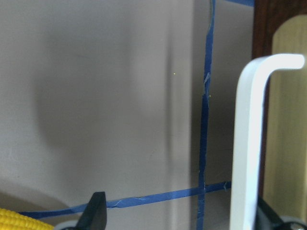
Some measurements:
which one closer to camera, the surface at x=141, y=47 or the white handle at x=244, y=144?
The white handle at x=244, y=144
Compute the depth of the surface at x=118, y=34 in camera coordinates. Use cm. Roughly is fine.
24 cm
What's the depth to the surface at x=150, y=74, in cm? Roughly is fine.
26 cm
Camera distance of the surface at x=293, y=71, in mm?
163 mm
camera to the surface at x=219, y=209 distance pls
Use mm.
326 mm
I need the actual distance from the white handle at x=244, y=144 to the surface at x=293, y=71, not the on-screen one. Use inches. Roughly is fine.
3 in
